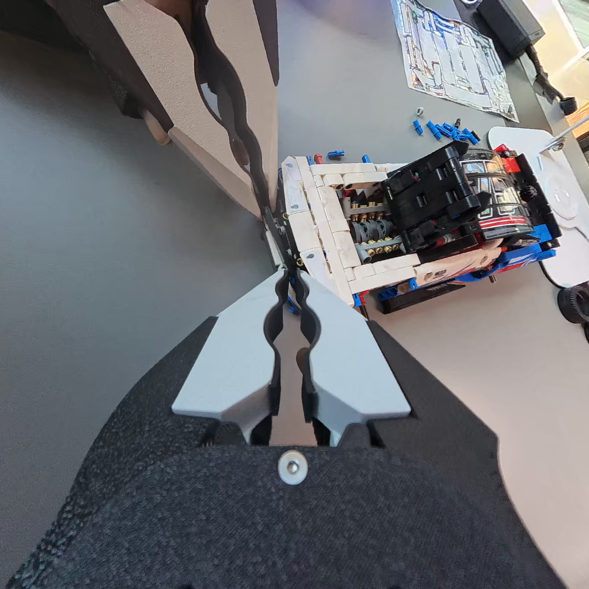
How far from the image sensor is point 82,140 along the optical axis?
16.7cm

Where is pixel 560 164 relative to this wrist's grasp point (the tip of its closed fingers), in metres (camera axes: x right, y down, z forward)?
(0.389, -0.176, 0.209)

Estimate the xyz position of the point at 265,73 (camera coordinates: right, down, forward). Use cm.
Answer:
(-1.5, -11.3, 12.6)

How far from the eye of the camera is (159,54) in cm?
10.5

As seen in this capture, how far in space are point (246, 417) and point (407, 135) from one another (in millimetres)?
328

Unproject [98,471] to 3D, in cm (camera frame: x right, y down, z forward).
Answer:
(-4.1, 3.7, 5.2)

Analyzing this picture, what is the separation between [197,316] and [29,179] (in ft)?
0.430

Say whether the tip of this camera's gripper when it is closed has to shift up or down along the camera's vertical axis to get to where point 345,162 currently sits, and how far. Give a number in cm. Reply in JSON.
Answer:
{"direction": "up", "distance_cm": 11.3}

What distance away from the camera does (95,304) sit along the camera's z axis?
0.148m

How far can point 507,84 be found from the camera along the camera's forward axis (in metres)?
0.379

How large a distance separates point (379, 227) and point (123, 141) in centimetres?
19.5

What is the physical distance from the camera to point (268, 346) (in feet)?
0.271

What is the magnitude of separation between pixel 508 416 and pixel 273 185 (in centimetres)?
28.5

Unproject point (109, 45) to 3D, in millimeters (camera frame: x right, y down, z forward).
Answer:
(-73, -98, 97)

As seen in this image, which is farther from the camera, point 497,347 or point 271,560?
point 497,347

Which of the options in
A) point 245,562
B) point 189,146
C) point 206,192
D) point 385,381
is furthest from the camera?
point 206,192

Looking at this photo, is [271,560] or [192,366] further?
[192,366]

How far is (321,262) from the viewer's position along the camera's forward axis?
14.8 cm

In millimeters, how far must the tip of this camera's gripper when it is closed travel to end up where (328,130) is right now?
172

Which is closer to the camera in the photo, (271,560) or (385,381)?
(271,560)

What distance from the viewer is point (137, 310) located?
154 mm

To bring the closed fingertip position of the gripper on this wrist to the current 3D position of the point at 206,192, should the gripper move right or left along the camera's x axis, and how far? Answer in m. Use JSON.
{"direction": "left", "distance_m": 0.066}

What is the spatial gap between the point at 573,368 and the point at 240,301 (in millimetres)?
376

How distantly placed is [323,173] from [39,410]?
0.211 meters

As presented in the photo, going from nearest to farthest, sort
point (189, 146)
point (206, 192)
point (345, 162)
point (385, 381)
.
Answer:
point (385, 381)
point (189, 146)
point (206, 192)
point (345, 162)

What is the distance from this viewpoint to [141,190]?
0.172 meters

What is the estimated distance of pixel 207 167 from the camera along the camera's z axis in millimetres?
132
